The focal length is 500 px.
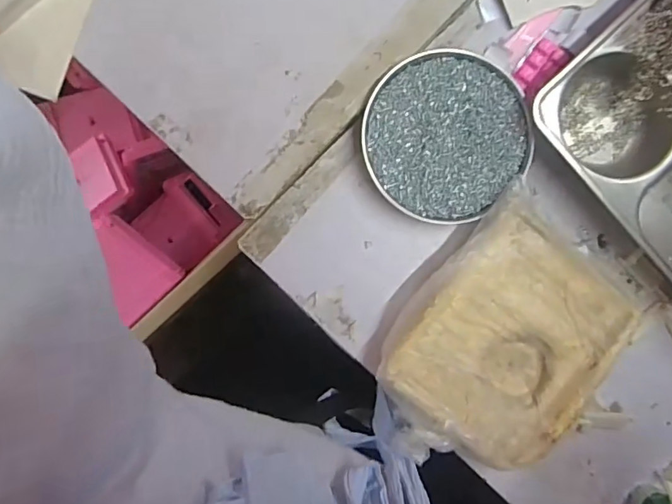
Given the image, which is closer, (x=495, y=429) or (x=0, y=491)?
(x=0, y=491)

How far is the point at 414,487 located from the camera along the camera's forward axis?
14.65 inches

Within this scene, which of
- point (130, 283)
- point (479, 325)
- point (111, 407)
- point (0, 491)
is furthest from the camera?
point (130, 283)

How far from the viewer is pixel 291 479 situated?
0.280 metres

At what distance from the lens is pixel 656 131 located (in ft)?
1.326

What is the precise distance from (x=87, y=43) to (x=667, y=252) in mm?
513

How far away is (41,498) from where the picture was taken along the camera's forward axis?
147mm

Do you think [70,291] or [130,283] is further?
[130,283]

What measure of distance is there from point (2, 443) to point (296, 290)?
0.288m

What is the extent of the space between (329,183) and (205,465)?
0.816ft

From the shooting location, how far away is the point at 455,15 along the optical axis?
1.347 ft

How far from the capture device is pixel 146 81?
0.406m

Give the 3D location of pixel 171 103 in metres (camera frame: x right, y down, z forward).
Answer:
(-0.131, -0.119, 0.408)

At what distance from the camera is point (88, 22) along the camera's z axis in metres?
0.403

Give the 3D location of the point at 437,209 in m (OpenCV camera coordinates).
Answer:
(0.084, -0.035, 0.411)

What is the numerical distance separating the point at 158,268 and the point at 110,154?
216 mm

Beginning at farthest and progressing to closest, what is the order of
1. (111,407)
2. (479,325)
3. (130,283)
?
(130,283) > (479,325) > (111,407)

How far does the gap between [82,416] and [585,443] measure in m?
0.419

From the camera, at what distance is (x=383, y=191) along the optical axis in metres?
0.402

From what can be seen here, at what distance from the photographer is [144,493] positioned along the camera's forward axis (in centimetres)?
18.8

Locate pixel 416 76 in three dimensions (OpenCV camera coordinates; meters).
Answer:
(0.065, -0.142, 0.401)

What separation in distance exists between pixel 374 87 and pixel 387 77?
1.3cm

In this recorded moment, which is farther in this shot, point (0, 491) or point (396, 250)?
point (396, 250)
